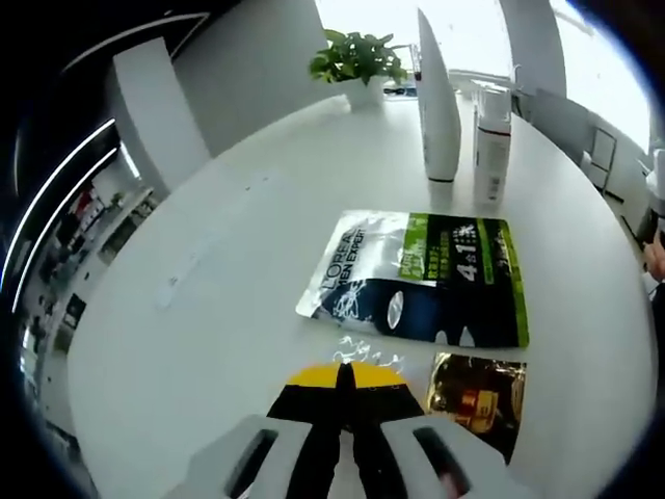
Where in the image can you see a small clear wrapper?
(364,351)

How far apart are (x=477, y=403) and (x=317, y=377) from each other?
0.287ft

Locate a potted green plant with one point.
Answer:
(358,57)

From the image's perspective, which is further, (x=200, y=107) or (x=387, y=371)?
(x=200, y=107)

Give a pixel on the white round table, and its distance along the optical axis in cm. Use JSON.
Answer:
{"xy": [208, 312], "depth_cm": 17.5}

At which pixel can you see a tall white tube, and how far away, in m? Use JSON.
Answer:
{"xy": [439, 99], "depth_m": 0.120}

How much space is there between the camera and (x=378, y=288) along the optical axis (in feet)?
0.481

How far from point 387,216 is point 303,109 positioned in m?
1.191

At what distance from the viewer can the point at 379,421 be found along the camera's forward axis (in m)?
0.061

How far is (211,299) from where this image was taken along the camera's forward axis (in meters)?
0.184

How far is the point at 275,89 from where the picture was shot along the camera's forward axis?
1680 millimetres

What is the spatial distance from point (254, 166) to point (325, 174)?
0.233m

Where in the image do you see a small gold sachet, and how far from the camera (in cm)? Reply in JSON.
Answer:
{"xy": [478, 395], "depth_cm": 8.6}

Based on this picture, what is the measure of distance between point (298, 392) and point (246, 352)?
8.1 cm

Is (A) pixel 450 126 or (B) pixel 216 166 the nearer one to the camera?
(A) pixel 450 126

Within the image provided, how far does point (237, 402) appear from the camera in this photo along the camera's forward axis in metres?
0.115

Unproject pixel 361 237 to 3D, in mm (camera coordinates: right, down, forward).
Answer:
(15, -20, 181)

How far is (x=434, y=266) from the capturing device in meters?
0.147

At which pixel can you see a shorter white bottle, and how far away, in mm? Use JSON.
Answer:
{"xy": [491, 146], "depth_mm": 130}

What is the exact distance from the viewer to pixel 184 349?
151 mm

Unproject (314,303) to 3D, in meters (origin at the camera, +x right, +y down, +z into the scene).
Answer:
(-0.020, 0.028, 0.150)

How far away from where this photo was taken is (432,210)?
0.630 feet

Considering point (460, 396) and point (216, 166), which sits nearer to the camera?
point (460, 396)
